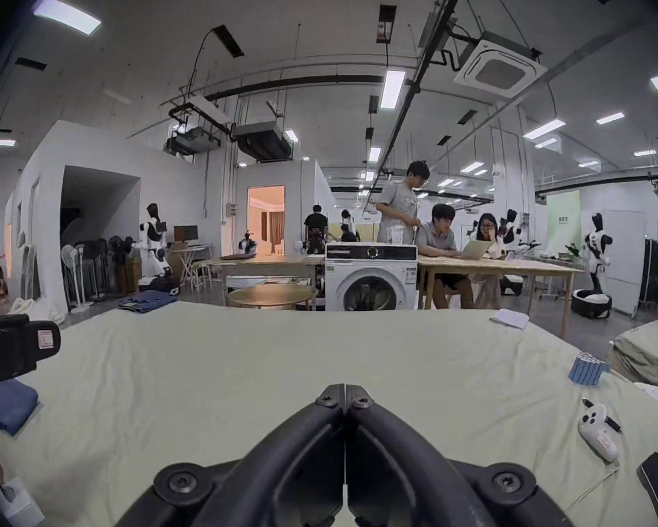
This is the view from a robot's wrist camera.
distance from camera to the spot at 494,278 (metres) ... 1.97
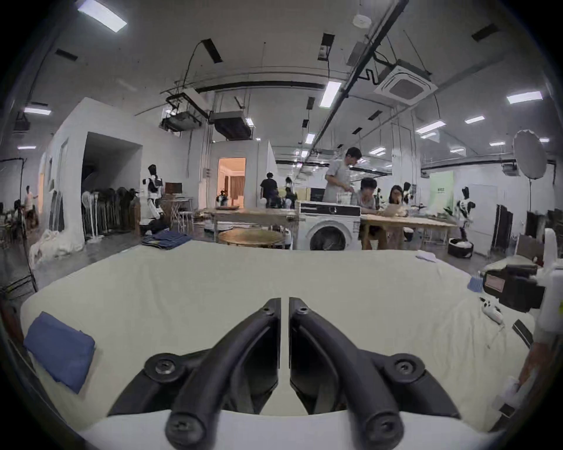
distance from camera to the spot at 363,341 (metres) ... 0.30
